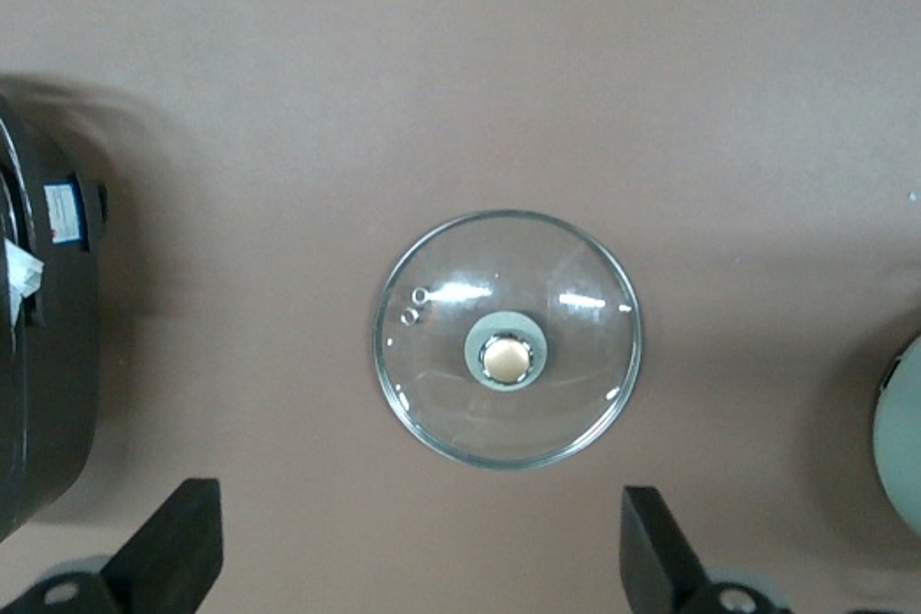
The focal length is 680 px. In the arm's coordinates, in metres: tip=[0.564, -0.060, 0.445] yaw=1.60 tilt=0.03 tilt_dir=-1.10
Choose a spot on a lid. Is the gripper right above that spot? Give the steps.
Lid: at (507, 328)
Where the gripper would land: (467, 285)
Error right in the image ≈ 0.035 m
Error up in the image ≈ -0.034 m
Image right, in the arm's axes = (cos(yaw), sin(yaw)) = (cos(1.60), sin(1.60)) = (-0.029, 1.000)
Image up, in the arm's axes = (-sin(yaw), cos(yaw)) = (-1.000, -0.029)
Move = error right × image right + error up × image up = 0.035 × (-0.029, 1.000) + (-0.034) × (-1.000, -0.029) = (0.033, 0.036) m
New position = tip + move = (0.564, -0.060) + (0.033, 0.036) = (0.597, -0.024) m
Length of the move = √(0.033² + 0.036²) = 0.049 m
Lined up (within 0.02 m)? 0.049 ≥ 0.02, so no
